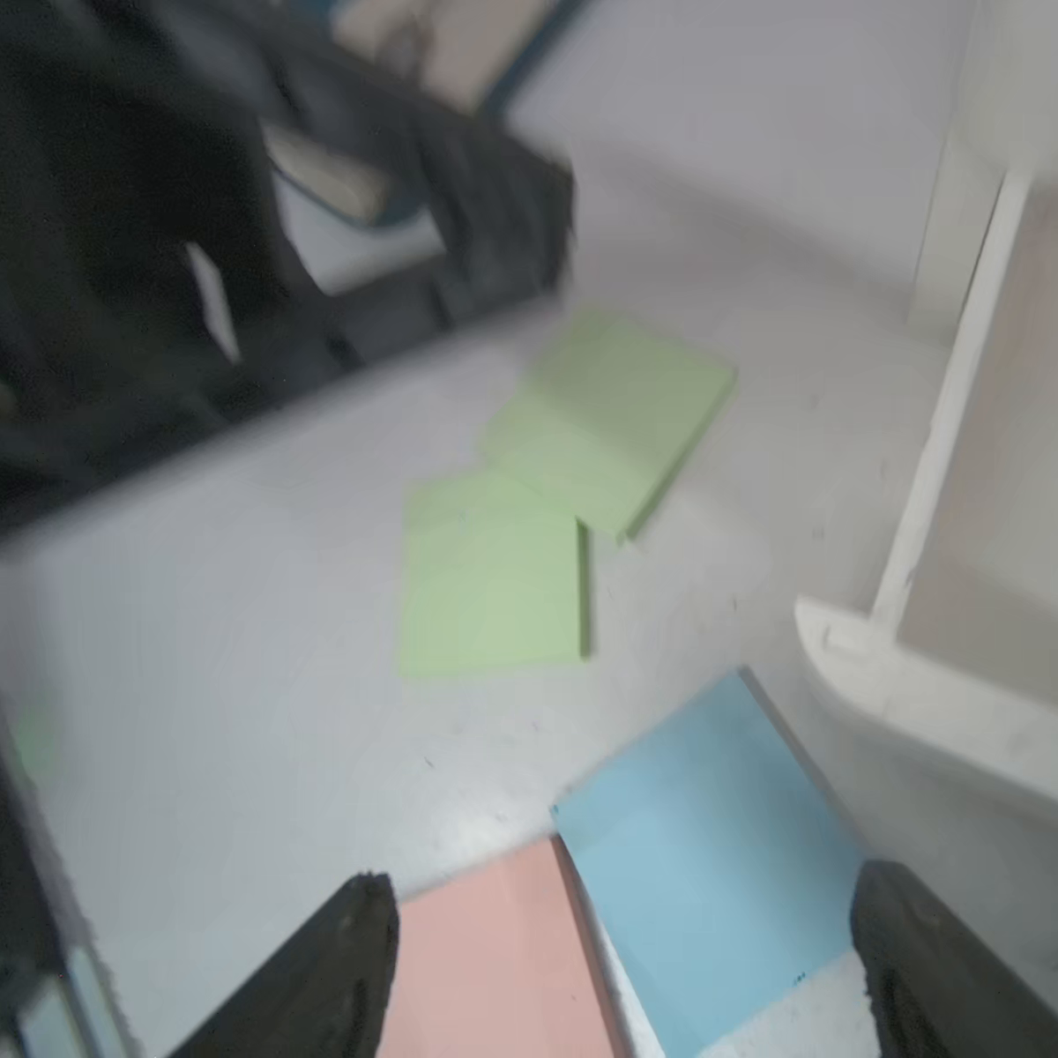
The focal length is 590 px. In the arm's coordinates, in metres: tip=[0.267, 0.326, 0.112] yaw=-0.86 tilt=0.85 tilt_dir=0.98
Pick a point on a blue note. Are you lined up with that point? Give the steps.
Blue note: at (704, 826)
Going straight down, the gripper lands at: (678, 829)
Gap right in the image ≈ 0.008 m
Gap up in the image ≈ 0.002 m
Image right, in the arm's axes = (cos(yaw), sin(yaw)) = (cos(-0.86), sin(-0.86)) = (0.652, -0.758)
Image up, in the arm's axes = (-sin(yaw), cos(yaw)) = (0.758, 0.652)
Move = gap right · image right + gap up · image up = 0.008 · (0.652, -0.758) + 0.002 · (0.758, 0.652) = (0.007, -0.005) m
Target = tip + move = (0.267, 0.326) + (0.007, -0.005) = (0.274, 0.321) m
Distance to move = √(0.007² + (-0.005)²) = 0.009 m
Lined up (within 0.02 m)? 0.009 < 0.02, so yes
